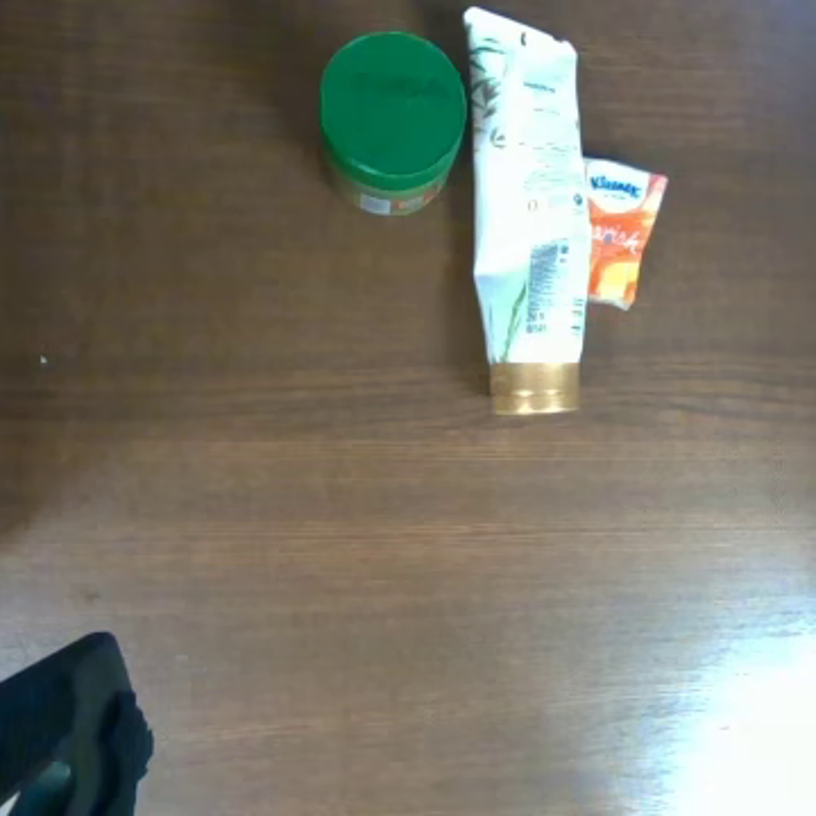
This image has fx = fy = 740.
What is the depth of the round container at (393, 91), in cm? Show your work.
Actual size ≈ 6.2 cm
Opposite edges: (323, 123), (463, 123)
Size in the image = 463 − 323 = 140 px
Distance from the camera = focal length × actual size / size in the image = 740 × 6.2 / 140 = 32.8 cm
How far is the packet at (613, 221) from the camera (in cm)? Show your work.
Actual size ≈ 7.8 cm
Opposite edges: (592, 299), (629, 166)
Size in the image = √((629 − 592)² + (299 − 166)²) = 138 px
Distance from the camera = focal length × actual size / size in the image = 740 × 7.8 / 138 = 41.8 cm
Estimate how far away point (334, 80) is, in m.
0.32
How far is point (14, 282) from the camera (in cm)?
38.2
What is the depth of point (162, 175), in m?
0.39
